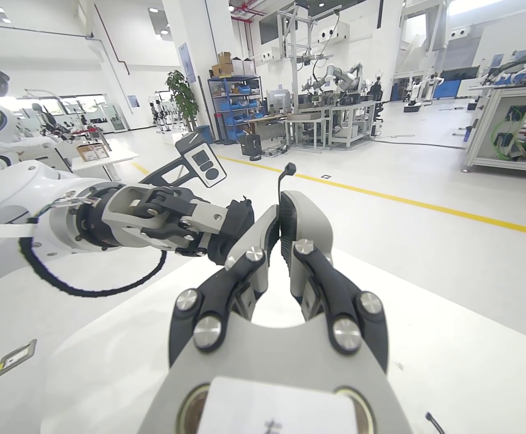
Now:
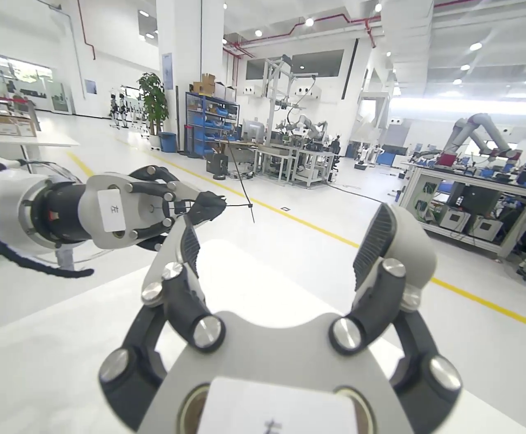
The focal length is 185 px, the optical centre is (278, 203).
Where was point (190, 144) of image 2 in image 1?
[223, 132]
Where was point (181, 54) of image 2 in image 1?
[194, 40]
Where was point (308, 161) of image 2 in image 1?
[344, 118]
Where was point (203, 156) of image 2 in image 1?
[237, 140]
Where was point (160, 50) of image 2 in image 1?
[175, 44]
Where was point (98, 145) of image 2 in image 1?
[153, 152]
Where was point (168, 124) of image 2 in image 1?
[200, 117]
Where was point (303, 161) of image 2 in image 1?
[338, 120]
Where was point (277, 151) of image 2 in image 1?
[307, 116]
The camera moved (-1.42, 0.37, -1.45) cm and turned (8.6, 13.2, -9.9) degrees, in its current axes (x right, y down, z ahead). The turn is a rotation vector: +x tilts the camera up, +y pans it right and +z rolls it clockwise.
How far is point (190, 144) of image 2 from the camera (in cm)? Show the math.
Match in image 1: (223, 132)
Lens distortion: small
Corrected for the turn = (223, 132) rotated by (-8.6, -13.2, 9.9) degrees = (189, 145)
Disparity in x = 189 − 190 = -1 px, too small to triangulate
Depth ≈ 520.6 cm
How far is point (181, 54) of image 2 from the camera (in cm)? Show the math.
Match in image 1: (194, 40)
Lens distortion: small
Corrected for the turn = (194, 40) rotated by (-8.6, -13.2, 9.9) degrees = (179, 54)
Disparity in x = 179 − 181 = -2 px, too small to triangulate
Depth ≈ 450.0 cm
